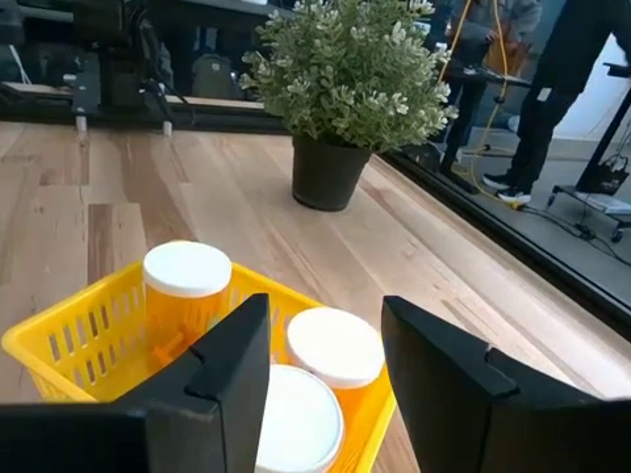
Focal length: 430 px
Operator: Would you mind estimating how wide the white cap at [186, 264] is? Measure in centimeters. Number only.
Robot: 4.3
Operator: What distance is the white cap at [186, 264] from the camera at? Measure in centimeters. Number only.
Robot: 21.9
